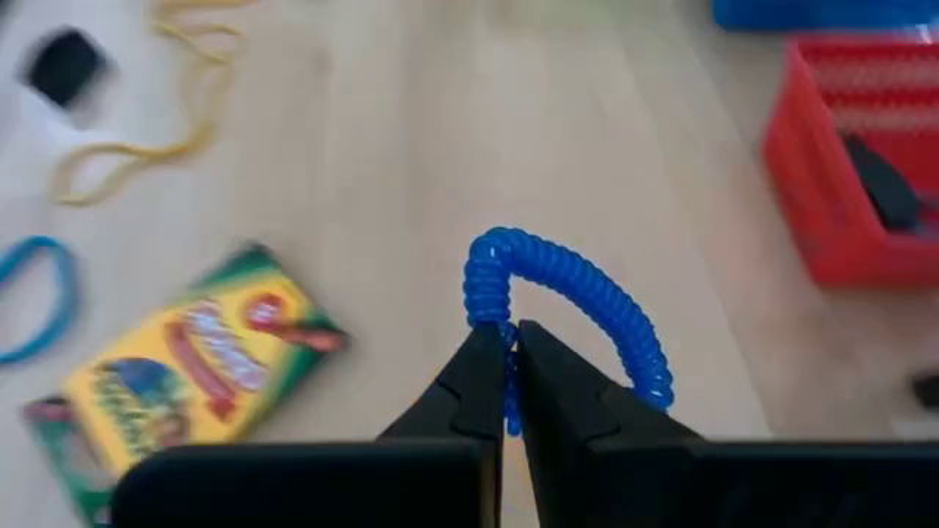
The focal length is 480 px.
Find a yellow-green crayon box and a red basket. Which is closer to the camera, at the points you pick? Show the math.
Yellow-green crayon box: at (187, 380), depth ≈ 19.9 cm
Red basket: at (861, 82), depth ≈ 23.5 cm
Depths: 19.9 < 23.5
Closer: yellow-green crayon box
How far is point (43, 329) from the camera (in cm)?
22.2
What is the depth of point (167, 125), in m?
0.281
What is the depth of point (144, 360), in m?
0.204
